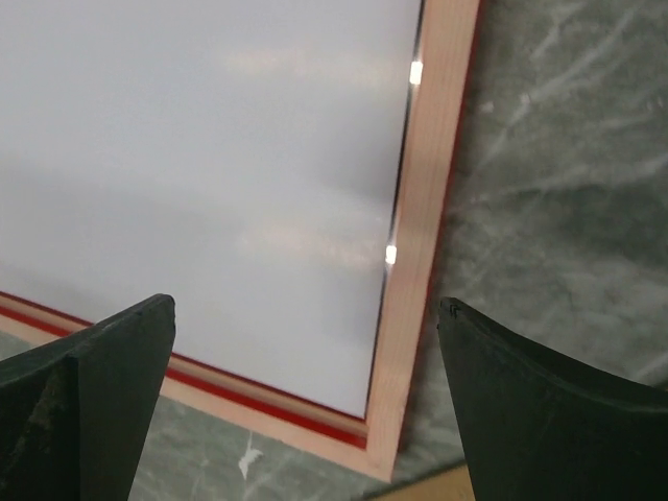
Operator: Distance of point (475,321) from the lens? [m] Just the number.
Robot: 0.119
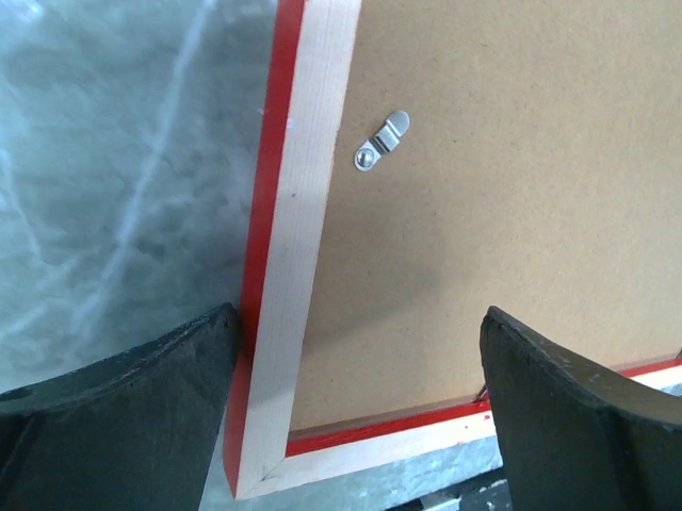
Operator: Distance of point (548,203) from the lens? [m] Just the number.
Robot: 0.199
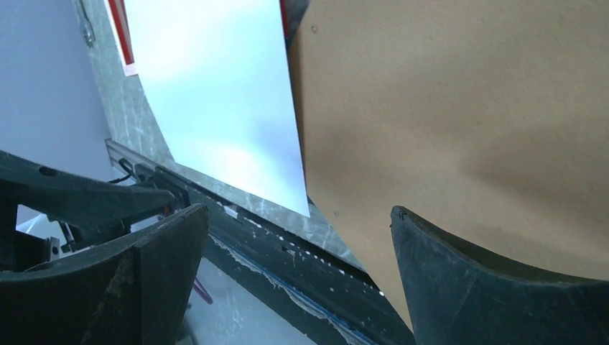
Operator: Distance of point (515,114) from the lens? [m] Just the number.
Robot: 0.149
